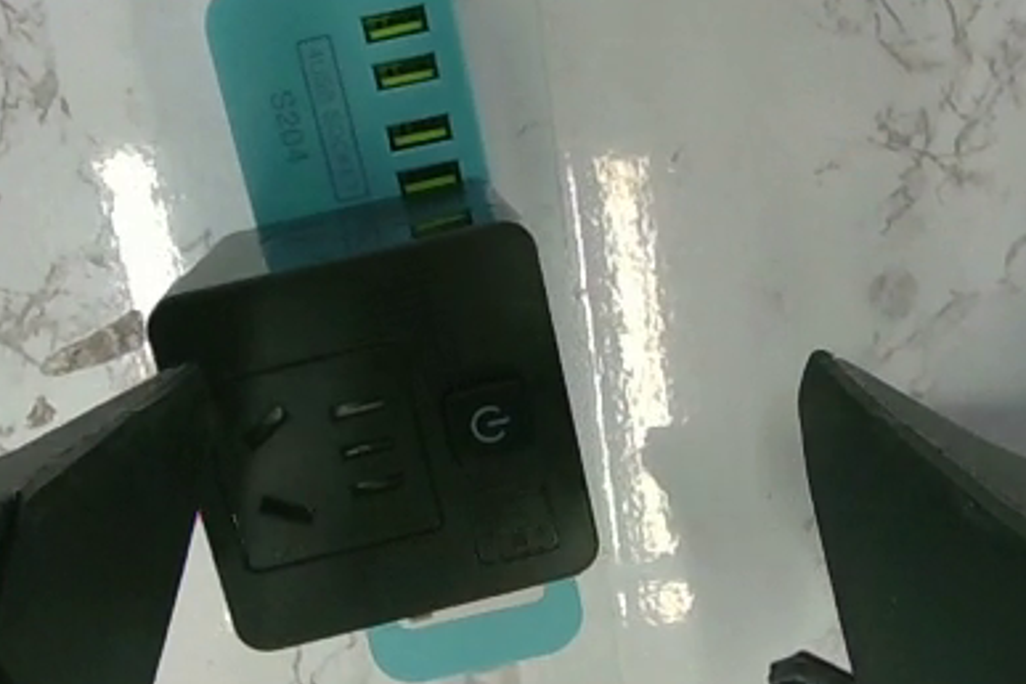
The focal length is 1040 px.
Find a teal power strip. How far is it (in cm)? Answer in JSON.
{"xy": [345, 83], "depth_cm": 20.5}
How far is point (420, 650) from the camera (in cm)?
23.3
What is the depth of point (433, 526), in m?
0.161
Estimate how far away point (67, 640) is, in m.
0.103
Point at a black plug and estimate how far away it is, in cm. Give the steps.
Pixel: (399, 475)
Edge pixels: (218, 450), (560, 372)
Size in the image = √((560 − 218)² + (450 − 372)²) = 351 px
Real size ≈ 5.2 cm
Distance = focal length × real size / size in the image = 1040 × 5.2 / 351 = 15.4 cm
